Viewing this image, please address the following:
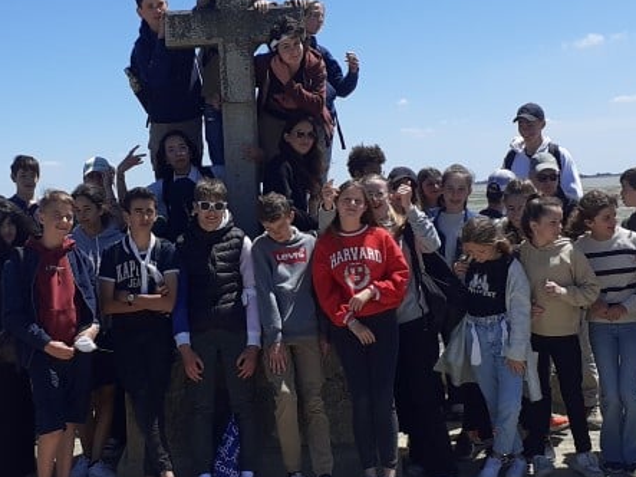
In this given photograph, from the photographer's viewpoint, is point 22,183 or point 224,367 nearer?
point 224,367

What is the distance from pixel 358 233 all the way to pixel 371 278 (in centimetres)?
31

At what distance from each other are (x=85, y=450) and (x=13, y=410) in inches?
28.0

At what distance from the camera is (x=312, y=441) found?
5.67 m

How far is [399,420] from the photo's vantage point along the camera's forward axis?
6377 mm

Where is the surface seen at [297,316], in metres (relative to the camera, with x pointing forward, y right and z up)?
(5.61, -0.14, -0.50)

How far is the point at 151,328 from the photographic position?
5457 mm

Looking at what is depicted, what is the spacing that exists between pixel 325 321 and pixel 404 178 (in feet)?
4.04

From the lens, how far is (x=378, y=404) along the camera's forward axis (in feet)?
18.7

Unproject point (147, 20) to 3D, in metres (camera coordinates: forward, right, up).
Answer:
(6.60, -1.32, 1.67)

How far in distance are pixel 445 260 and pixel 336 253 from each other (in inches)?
45.2

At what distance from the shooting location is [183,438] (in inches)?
231

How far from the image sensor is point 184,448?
5846 mm

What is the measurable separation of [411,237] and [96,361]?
232cm

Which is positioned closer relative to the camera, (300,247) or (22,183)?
(300,247)

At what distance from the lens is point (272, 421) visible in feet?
19.8

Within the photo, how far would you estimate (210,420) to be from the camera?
18.4 feet

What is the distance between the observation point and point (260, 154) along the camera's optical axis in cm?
647

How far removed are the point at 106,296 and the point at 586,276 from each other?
10.3 ft

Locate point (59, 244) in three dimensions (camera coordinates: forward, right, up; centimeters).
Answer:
(544, -164, -4)

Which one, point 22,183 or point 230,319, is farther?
point 22,183
